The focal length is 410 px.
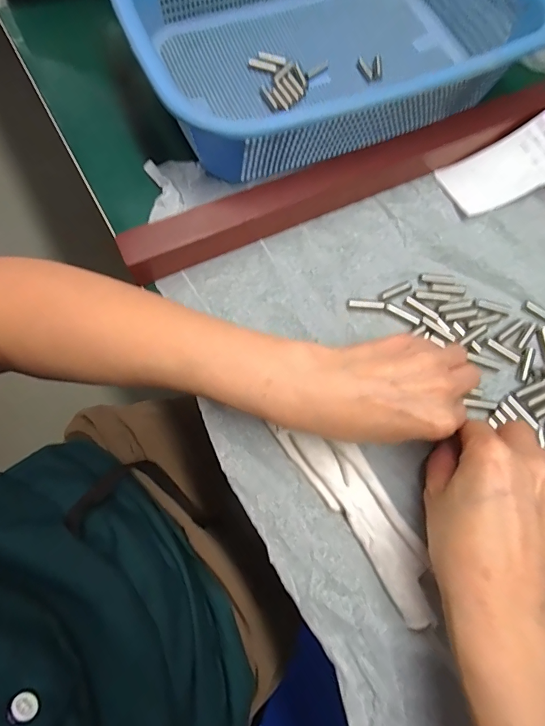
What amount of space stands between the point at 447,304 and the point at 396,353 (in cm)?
11.2

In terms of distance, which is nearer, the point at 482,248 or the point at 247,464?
the point at 247,464

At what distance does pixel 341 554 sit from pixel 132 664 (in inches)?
5.78

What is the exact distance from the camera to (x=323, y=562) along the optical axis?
26.9 cm

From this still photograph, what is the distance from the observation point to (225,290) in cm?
31.4

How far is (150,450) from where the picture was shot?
1.442 feet

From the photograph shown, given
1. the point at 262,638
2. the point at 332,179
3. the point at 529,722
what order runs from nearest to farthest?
the point at 529,722, the point at 332,179, the point at 262,638

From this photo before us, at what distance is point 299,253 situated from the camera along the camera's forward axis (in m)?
0.33

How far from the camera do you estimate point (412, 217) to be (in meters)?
0.34

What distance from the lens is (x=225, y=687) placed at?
0.39 m

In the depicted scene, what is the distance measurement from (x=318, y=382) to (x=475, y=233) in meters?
0.22

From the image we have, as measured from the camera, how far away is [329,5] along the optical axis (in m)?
0.39

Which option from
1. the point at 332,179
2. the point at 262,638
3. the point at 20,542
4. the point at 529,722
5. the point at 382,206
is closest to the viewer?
the point at 529,722

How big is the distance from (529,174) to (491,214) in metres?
0.05

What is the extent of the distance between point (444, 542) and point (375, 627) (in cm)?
7.2

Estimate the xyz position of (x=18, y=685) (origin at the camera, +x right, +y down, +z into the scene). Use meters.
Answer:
(-0.106, 0.132, 0.188)

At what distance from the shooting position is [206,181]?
330mm

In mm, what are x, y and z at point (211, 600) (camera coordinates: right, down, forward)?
(-57, 213, 409)

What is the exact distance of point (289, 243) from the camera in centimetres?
32.9

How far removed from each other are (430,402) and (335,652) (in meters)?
0.16

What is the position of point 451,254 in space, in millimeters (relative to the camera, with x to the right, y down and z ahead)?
(148, -93, 335)

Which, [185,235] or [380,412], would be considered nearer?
[380,412]

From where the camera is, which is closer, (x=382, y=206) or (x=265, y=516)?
(x=265, y=516)
